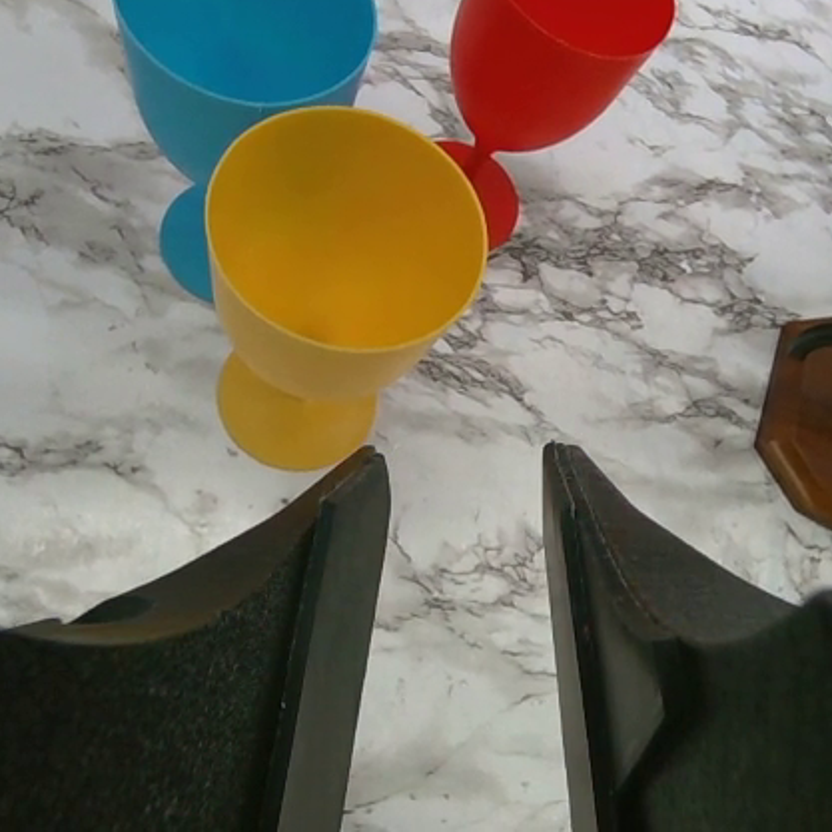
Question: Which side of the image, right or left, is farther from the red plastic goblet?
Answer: Left

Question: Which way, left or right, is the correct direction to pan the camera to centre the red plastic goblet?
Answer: Right

